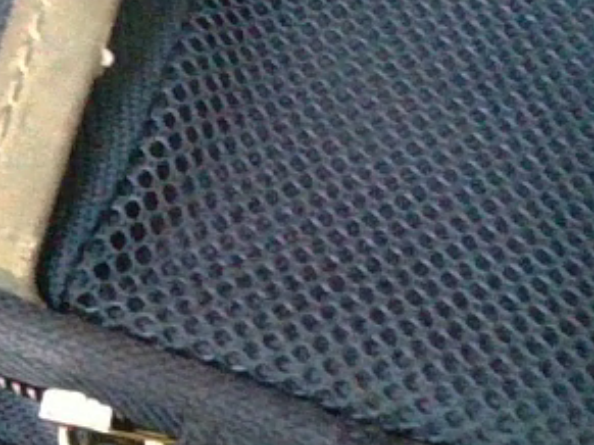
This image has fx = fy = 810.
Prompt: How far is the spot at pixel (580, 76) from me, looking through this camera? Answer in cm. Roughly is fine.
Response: 8 centimetres

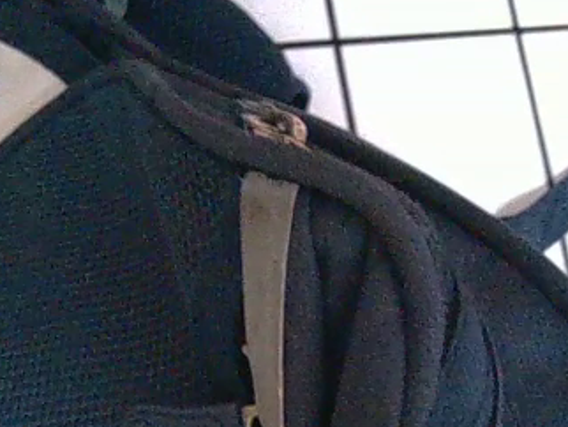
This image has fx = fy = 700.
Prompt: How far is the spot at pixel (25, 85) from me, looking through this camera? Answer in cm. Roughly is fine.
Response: 30 centimetres

